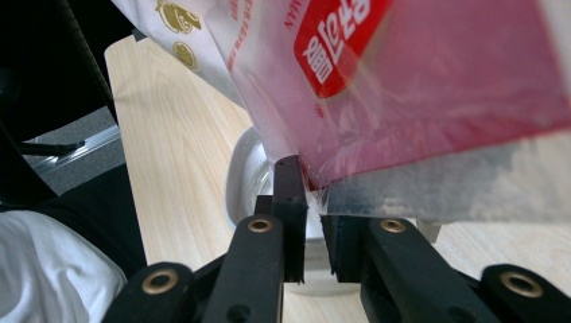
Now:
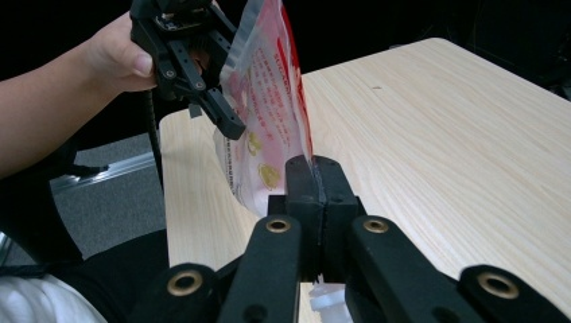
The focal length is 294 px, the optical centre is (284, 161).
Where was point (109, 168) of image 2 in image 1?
[86, 143]
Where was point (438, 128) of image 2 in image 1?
out of view
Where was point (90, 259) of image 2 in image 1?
[64, 194]
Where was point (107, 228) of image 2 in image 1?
hidden
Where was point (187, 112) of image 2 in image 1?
[132, 37]
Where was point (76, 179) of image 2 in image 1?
[54, 160]
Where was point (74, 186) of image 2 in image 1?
[54, 166]
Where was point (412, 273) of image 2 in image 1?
on the gripper
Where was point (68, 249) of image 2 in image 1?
[41, 195]
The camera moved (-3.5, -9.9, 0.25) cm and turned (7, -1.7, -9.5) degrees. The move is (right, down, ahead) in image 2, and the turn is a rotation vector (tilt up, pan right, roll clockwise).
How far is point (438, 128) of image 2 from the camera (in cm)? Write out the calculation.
In image 1: out of view, so can't triangulate
Depth by eye ≈ 42.2 cm
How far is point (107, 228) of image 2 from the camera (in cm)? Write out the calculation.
In image 1: hidden, so can't triangulate
Depth by eye ≈ 114.9 cm
